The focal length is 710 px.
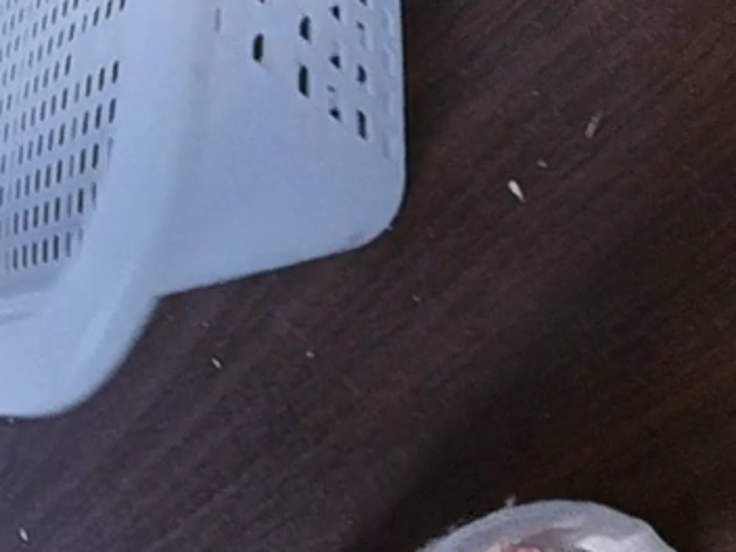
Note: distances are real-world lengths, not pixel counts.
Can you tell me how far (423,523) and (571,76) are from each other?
4.41 inches

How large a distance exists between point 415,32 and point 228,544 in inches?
6.24

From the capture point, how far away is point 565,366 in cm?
14.9

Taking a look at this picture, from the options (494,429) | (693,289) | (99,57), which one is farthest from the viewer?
(99,57)

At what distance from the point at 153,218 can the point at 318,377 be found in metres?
0.123

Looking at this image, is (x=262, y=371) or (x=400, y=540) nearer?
(x=400, y=540)

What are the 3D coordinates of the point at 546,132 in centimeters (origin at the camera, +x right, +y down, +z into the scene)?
(4.1, -3.3, 15.7)

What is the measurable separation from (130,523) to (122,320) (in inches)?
7.50

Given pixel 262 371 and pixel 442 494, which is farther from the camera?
pixel 262 371

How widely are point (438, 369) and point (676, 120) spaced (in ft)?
0.261

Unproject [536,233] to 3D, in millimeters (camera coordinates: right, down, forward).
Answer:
(38, -10, 157)

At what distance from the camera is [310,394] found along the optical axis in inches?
7.48

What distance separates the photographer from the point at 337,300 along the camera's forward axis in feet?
0.615

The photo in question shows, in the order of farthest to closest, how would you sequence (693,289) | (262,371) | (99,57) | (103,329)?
(99,57), (262,371), (693,289), (103,329)

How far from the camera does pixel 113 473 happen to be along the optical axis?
0.241 meters

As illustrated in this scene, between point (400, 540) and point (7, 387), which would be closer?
point (7, 387)

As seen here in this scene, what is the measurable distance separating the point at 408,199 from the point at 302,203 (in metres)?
0.051

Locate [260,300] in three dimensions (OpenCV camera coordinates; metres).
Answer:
(-0.031, 0.007, 0.204)

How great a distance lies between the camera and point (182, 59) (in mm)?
70

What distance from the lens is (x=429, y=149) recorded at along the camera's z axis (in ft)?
0.575

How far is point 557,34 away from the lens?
0.516ft

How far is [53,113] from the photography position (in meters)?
0.280

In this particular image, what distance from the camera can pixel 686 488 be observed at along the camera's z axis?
13.1cm
